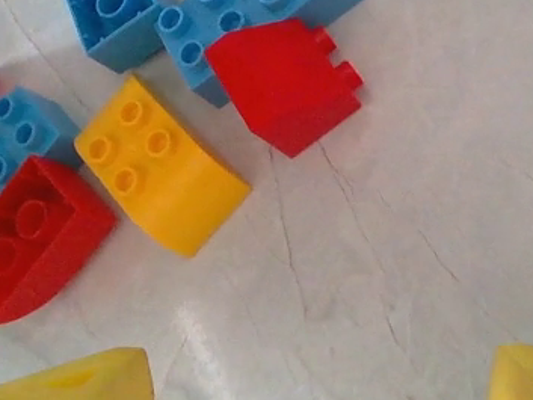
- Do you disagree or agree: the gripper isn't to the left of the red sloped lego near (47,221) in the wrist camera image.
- Agree.
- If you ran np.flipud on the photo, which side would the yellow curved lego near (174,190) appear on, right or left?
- Left.
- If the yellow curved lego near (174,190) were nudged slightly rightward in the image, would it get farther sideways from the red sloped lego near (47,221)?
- Yes.
